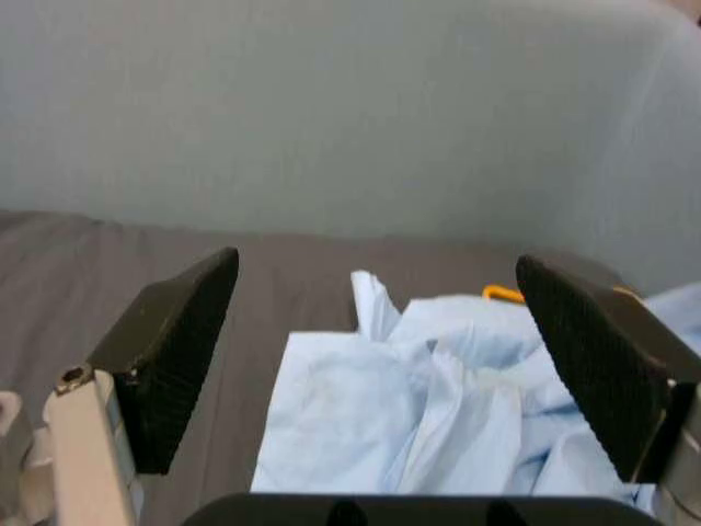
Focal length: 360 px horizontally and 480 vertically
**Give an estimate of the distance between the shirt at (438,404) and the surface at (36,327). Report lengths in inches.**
16.5 inches

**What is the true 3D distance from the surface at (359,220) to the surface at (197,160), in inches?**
11.4 inches

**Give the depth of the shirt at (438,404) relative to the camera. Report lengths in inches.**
11.1 inches

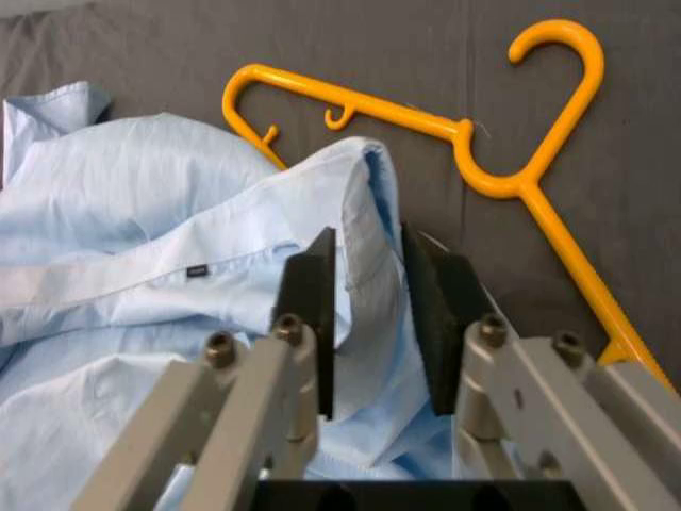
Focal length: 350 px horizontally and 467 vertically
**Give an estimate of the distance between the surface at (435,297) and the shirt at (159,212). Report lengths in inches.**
8.7 inches

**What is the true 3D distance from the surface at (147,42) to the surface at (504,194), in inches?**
16.7 inches

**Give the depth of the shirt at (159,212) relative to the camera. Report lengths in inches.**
9.9 inches

